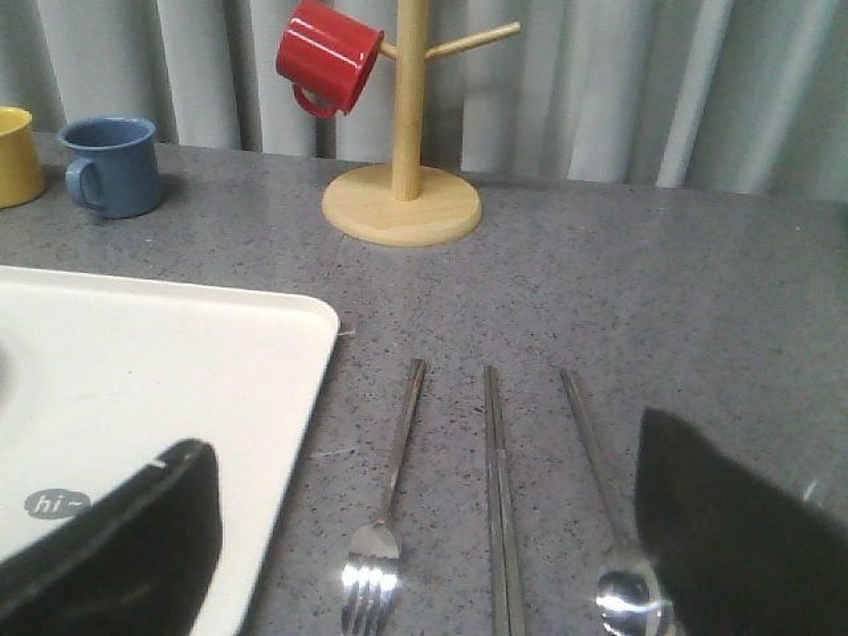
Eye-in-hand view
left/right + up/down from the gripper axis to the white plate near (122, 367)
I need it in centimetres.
Move the gripper 19.1 centimetres left and 11.1 centimetres down.

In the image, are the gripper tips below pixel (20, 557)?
No.

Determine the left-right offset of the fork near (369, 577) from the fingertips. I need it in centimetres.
2.8 centimetres left.

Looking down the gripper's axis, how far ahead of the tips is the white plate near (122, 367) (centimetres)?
Approximately 27.1 centimetres.

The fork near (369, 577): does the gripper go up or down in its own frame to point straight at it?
In the tool frame, the vertical direction toward the fork near (369, 577) is down.

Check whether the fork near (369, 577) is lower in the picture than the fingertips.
Yes.

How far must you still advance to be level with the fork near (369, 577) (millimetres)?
Close to 141 millimetres.

